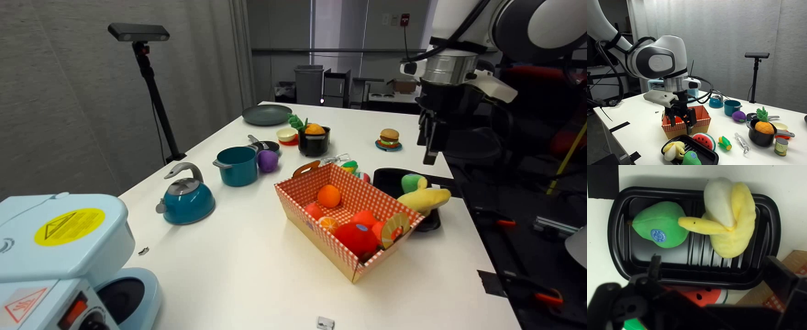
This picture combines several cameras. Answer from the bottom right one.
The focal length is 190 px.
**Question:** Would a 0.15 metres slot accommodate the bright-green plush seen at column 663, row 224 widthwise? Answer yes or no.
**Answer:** Yes

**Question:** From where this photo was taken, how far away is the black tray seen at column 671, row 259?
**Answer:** 0.325 metres

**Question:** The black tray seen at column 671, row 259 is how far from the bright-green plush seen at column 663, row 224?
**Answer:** 0.096 metres

